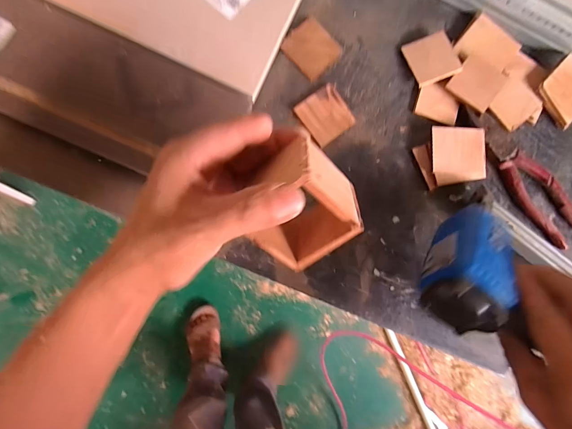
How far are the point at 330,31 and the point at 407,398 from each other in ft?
4.088

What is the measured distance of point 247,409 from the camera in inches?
36.86

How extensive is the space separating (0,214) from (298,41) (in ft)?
3.856

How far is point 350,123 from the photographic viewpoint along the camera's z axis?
0.355 meters

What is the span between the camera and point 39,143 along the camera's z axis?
0.316 metres

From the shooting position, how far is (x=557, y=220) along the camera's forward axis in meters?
0.380

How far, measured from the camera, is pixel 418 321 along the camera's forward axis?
34.8 centimetres

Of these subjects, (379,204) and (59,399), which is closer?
(59,399)

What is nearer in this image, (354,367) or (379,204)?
(379,204)

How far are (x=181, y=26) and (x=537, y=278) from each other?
1.299 feet

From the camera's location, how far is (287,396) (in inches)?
44.26

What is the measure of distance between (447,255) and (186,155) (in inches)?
8.51

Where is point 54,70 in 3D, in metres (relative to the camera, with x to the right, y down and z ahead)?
(-0.216, -0.134, 0.304)

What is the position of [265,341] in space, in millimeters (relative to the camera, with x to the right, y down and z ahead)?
(-69, 438, 1109)

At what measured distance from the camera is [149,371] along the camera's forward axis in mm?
1071

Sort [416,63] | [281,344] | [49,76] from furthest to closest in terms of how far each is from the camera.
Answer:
[281,344]
[416,63]
[49,76]

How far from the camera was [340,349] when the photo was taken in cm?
116.1

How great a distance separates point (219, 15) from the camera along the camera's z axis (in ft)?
1.086

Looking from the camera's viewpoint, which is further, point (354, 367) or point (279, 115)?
point (354, 367)

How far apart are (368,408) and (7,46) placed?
4.379ft

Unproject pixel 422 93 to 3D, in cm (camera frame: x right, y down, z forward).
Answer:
(15.4, -13.6, 36.4)

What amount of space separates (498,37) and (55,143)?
1.614ft

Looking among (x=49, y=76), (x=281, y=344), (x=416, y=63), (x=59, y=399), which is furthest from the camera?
(x=281, y=344)
